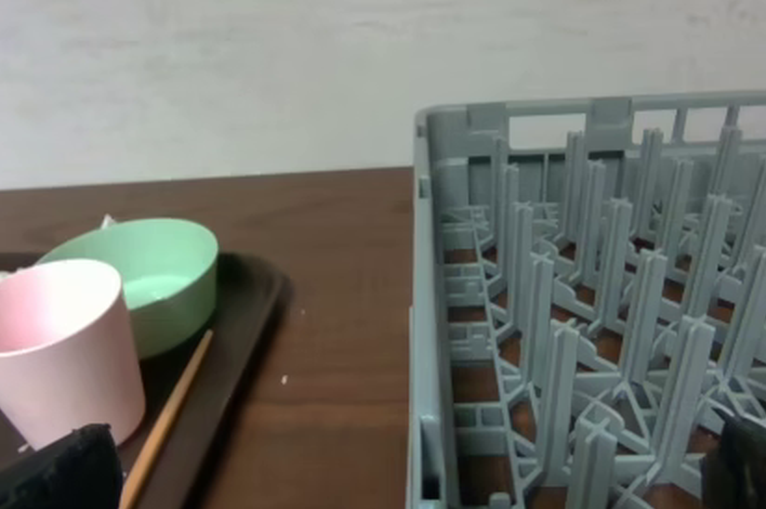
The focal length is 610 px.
<question>Pushing the pink cup from its right side in the image, would it travel toward the edge or the middle of the photo?</question>
<answer>the edge</answer>
<question>Moving sideways at a steady speed, the pink cup would exit the picture slowest by heading which way, right or left?</question>
<answer>right</answer>
